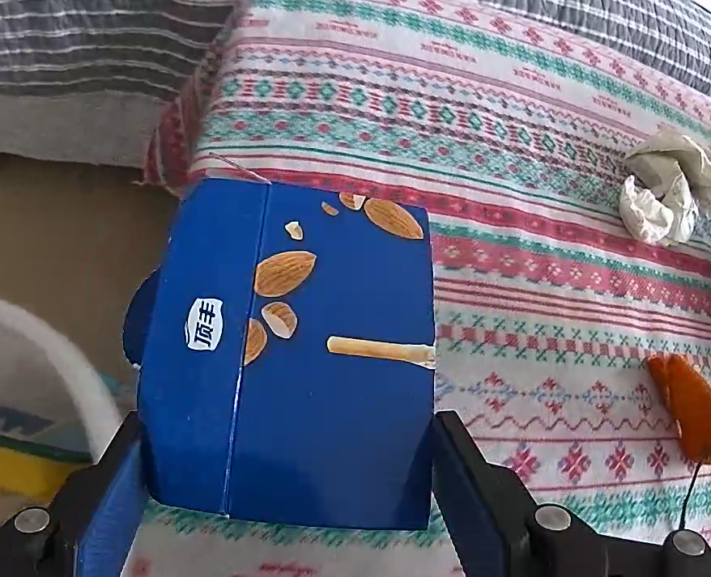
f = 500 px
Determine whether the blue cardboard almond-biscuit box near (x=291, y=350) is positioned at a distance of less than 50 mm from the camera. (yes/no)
No
